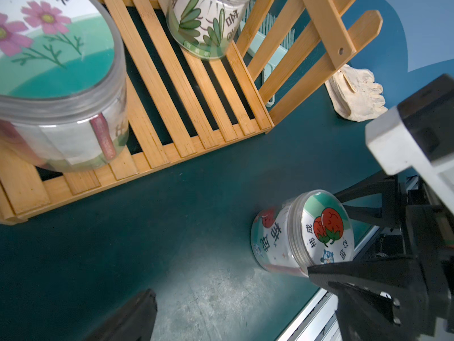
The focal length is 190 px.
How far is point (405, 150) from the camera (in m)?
0.105
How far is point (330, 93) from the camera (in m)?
0.405
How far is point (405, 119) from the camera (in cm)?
10.4
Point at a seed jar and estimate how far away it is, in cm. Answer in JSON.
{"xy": [298, 233], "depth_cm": 16.9}
